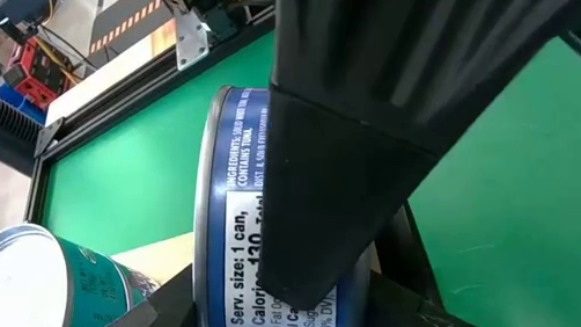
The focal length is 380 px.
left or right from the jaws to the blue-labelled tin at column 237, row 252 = Left.
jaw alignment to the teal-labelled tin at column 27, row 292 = Left: 9 cm / down: 2 cm.
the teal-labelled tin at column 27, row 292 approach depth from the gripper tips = 2 cm.
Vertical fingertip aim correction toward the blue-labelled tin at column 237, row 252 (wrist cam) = Up.
